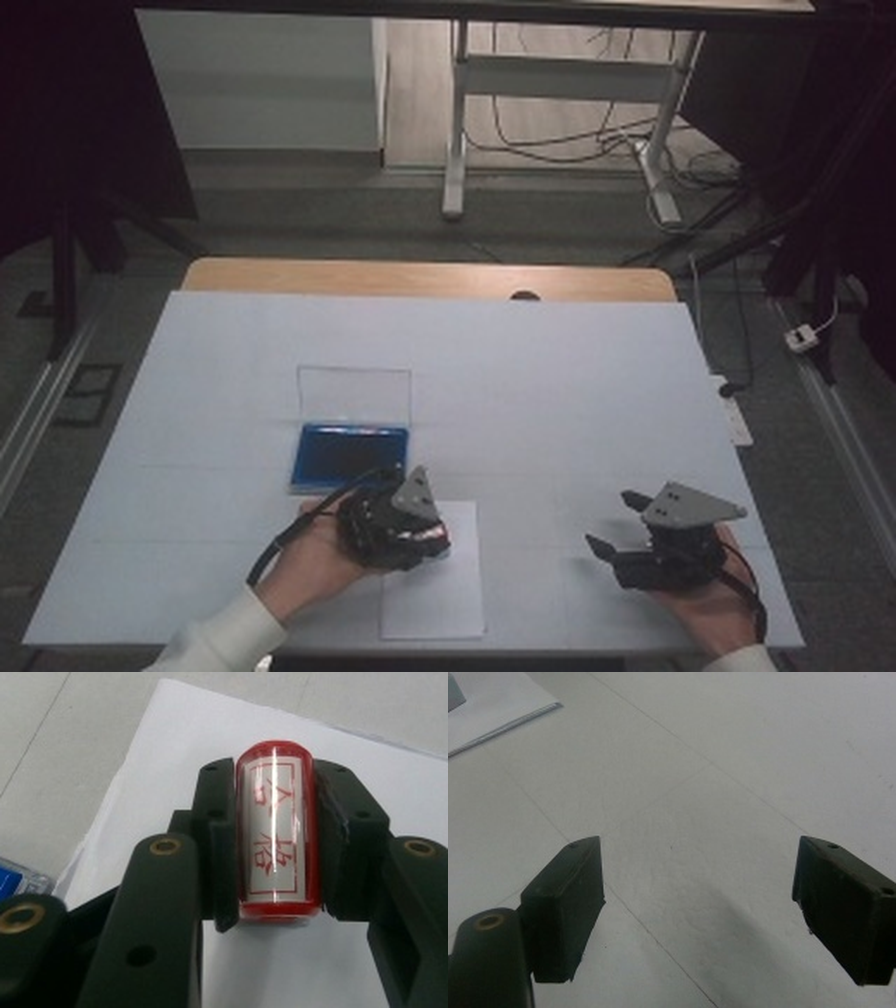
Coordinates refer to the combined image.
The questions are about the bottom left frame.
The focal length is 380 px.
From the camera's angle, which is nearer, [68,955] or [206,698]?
[68,955]

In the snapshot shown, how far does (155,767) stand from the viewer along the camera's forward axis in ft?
0.457

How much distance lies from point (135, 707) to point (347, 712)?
84mm

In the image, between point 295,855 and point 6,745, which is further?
point 6,745

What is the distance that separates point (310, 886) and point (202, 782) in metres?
0.040

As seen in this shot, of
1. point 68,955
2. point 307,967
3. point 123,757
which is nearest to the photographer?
point 68,955

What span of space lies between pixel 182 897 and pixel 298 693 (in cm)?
11.2

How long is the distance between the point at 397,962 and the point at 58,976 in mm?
62

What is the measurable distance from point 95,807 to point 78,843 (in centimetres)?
1.4

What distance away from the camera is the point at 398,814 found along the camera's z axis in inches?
5.19

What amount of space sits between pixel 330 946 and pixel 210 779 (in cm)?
6.8

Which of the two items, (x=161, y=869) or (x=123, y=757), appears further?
(x=123, y=757)

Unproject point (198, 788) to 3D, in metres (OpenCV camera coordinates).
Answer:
(-0.006, -0.014, 0.099)

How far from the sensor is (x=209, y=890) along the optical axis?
0.293 ft

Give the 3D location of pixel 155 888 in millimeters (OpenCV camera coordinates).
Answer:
(-12, 9, 68)

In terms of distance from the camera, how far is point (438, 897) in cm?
6.3

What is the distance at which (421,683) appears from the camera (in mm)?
147

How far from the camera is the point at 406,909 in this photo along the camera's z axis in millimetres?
68

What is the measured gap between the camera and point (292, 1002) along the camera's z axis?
0.119 meters

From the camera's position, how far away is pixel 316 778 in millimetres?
105

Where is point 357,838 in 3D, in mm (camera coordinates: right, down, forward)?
(29, 0, 81)

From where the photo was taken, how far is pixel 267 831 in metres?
0.099

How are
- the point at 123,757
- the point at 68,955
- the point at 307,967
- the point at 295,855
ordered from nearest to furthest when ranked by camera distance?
the point at 68,955 < the point at 295,855 < the point at 307,967 < the point at 123,757
